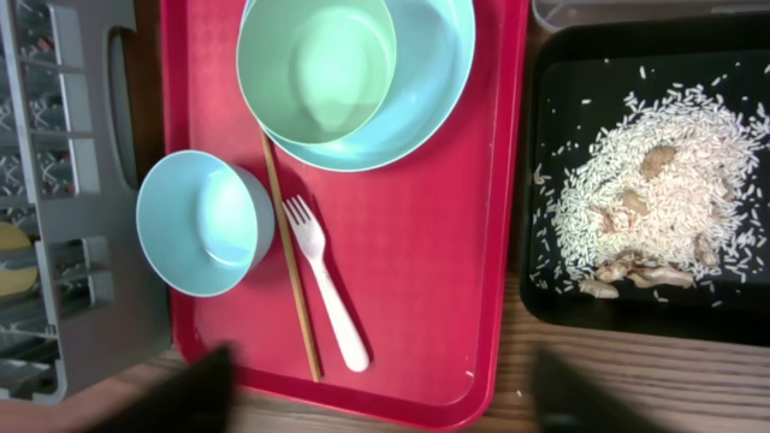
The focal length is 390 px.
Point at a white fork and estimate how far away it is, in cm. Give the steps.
Location: (306, 227)
Endpoints: (294, 197), (363, 370)
Span in pixels = √((363 − 294)² + (370 − 197)²) = 186 px
Actual span ≈ 15.8 cm
Distance = focal length × actual span ÷ span in pixels = 390 × 15.8 ÷ 186 = 33.1 cm
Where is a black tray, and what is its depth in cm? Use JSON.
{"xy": [688, 49], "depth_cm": 24.4}
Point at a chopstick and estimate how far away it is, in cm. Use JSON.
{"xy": [279, 208], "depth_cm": 33.7}
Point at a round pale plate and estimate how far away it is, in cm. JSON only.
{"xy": [17, 280], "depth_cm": 39.8}
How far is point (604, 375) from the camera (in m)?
0.29
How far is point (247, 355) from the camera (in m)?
0.37
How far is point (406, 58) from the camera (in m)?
0.29
